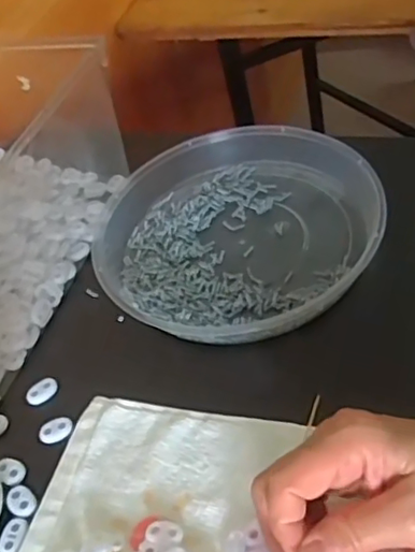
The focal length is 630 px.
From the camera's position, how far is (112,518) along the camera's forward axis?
15.63 inches

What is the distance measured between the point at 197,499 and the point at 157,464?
3.7 centimetres

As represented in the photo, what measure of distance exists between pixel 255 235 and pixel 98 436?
0.207m

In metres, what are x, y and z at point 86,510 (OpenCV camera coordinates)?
(-0.074, 0.145, 0.404)

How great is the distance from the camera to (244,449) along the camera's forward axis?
40.3cm

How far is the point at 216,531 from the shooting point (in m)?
0.378

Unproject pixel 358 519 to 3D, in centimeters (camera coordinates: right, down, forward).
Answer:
(7.1, 11.3, 29.7)

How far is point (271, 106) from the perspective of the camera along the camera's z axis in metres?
1.651

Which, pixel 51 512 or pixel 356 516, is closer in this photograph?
pixel 356 516

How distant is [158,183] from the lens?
0.606 metres

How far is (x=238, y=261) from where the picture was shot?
20.37 inches

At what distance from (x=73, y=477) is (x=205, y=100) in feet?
4.098

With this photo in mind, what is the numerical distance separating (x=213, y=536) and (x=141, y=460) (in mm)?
69

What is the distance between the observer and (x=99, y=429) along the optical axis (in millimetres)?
438

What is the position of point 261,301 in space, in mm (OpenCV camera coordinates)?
(43, 19, 485)

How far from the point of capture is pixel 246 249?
525 mm

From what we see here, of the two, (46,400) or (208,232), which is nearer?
(46,400)

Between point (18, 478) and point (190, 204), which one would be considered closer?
point (18, 478)

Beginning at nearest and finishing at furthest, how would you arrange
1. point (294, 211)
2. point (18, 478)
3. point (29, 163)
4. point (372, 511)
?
point (372, 511) < point (18, 478) < point (294, 211) < point (29, 163)

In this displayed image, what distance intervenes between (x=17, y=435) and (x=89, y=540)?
102 mm

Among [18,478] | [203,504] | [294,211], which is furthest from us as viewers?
[294,211]

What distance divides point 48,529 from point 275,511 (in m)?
0.169

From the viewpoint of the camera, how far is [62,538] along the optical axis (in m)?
0.396
